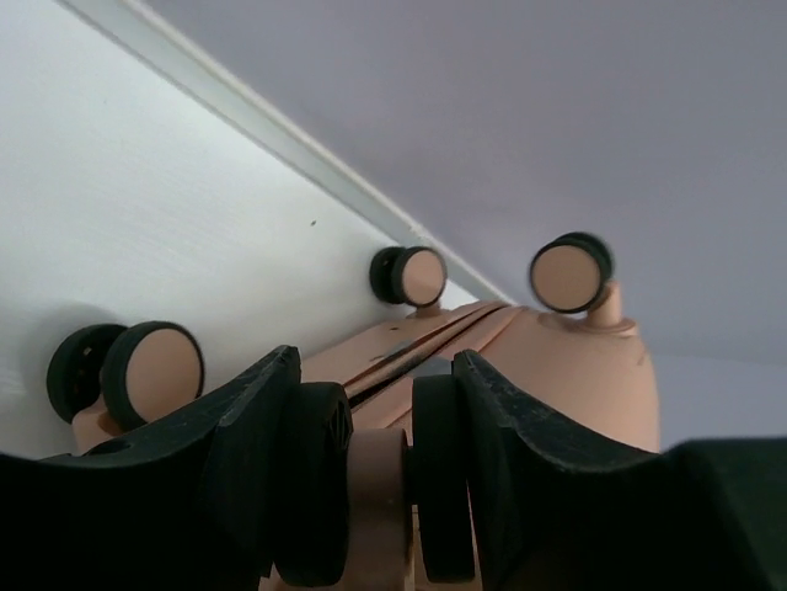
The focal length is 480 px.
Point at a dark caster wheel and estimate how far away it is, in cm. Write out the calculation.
Position in the image: (572, 270)
Endpoints: (541, 303), (602, 242)
Apparent span = √((602 - 541)² + (303 - 242)²) = 86 px
Actual span ≈ 6.1 cm
Distance = focal length × actual span / apparent span = 480 × 6.1 / 86 = 34.0 cm
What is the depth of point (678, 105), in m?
0.278
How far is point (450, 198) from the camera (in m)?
0.448
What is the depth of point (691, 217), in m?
0.394
